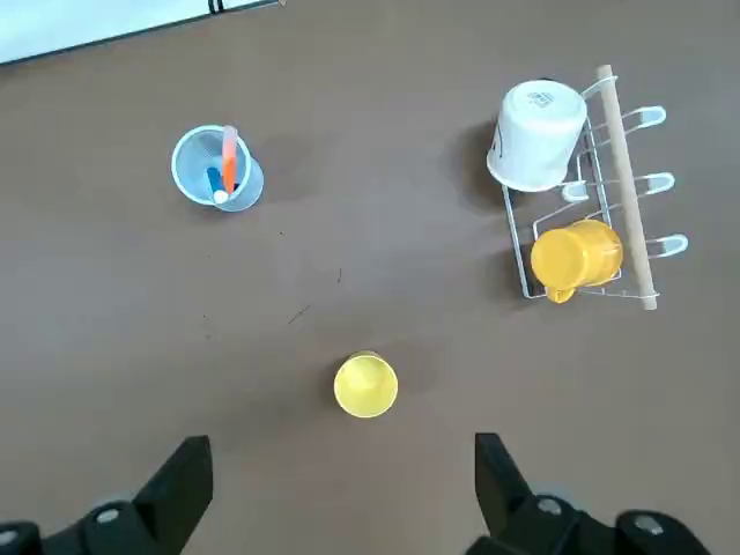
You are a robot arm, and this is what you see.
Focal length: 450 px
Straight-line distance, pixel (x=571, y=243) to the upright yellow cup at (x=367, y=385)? Looks like 31.8 cm.
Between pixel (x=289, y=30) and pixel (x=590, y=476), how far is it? Straight line: 74.6 cm.
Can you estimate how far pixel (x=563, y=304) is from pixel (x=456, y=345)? Around 16.0 cm.
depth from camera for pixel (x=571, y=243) That's 45.4 cm.
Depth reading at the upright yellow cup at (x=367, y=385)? Looks like 60.9 cm.
